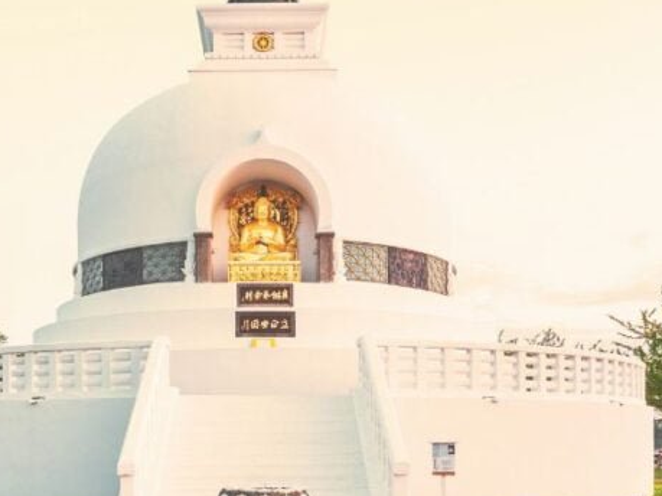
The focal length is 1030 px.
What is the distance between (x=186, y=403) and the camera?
51.1ft

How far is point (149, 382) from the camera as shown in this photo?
1428 cm

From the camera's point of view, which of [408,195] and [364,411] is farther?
[408,195]

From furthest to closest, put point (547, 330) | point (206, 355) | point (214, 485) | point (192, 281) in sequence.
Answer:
1. point (547, 330)
2. point (192, 281)
3. point (206, 355)
4. point (214, 485)

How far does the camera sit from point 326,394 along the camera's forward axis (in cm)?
1652

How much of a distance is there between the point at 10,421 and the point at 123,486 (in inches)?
178

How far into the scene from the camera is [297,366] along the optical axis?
17238 millimetres

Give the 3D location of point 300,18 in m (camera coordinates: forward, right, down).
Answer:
(23.80, -0.71, -5.40)

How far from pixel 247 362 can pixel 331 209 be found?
4.57 metres

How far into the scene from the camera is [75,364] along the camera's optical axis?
15.7m

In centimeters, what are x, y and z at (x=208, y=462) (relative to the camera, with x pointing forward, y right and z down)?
(1412, -166, 286)

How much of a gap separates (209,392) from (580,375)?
5952 mm

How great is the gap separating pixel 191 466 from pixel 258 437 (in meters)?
1.09

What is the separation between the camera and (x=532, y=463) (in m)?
15.9

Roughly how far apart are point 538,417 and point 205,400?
5.02 metres

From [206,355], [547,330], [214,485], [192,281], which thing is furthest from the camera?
[547,330]

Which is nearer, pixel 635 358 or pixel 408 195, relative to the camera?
pixel 635 358

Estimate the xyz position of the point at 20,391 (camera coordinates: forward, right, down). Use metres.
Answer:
(16.02, -4.83, 2.23)

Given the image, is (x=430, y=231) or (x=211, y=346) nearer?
(x=211, y=346)

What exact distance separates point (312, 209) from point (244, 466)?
8093 mm

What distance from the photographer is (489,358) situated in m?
16.0

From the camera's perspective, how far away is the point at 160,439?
46.9 ft

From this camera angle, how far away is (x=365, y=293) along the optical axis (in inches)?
802
